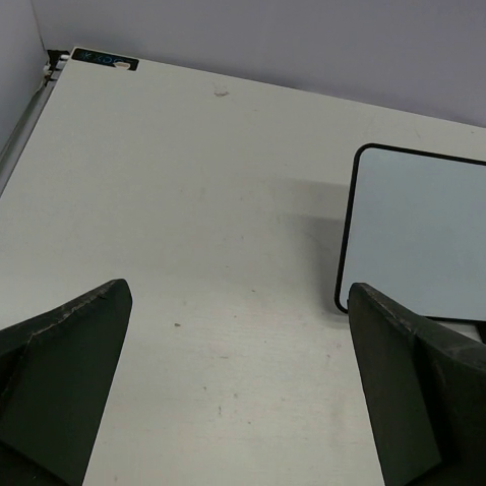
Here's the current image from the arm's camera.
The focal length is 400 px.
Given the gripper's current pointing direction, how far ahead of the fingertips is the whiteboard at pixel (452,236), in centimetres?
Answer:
25.1 centimetres.
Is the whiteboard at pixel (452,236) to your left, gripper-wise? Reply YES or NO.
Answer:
NO.
